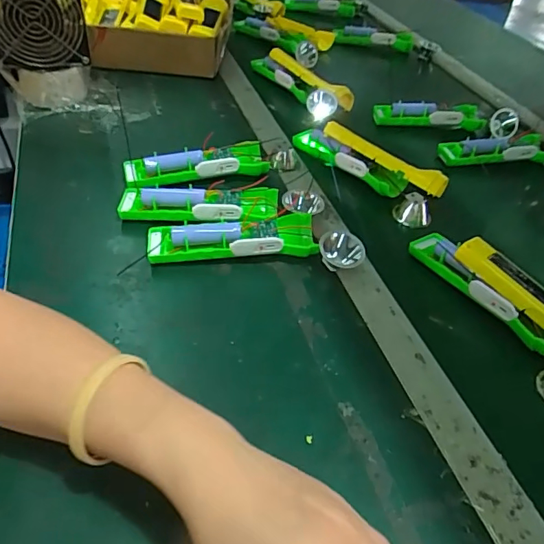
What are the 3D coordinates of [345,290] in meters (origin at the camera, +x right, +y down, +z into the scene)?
(0.069, 0.018, 0.456)

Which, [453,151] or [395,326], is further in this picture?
[453,151]

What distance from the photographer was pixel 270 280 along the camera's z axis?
0.460 m

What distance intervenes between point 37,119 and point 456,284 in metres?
0.560

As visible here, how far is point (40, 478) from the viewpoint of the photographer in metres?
0.309

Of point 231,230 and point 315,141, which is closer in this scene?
point 231,230

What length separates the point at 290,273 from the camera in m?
0.468

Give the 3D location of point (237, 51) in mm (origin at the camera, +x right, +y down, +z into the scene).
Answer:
(-72, -461, 1003)

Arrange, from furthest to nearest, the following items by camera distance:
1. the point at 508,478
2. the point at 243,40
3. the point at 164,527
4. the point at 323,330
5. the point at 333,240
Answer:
the point at 243,40, the point at 333,240, the point at 323,330, the point at 508,478, the point at 164,527

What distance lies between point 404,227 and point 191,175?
25.2 centimetres

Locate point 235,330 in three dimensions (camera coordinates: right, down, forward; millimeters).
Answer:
(-31, 50, 410)

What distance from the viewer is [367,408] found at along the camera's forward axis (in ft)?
1.208

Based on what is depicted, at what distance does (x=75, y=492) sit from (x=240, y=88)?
0.635m

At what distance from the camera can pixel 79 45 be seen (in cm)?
62.7

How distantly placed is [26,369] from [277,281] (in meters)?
0.244

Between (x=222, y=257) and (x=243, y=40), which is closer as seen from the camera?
(x=222, y=257)

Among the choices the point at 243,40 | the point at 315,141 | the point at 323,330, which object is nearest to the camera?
the point at 323,330

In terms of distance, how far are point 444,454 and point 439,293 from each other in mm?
184

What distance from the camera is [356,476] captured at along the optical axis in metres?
0.328

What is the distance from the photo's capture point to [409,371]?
0.393m

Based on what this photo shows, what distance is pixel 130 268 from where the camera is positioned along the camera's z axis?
17.64 inches

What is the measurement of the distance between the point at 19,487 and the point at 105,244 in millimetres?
239

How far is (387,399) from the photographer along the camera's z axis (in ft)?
1.232
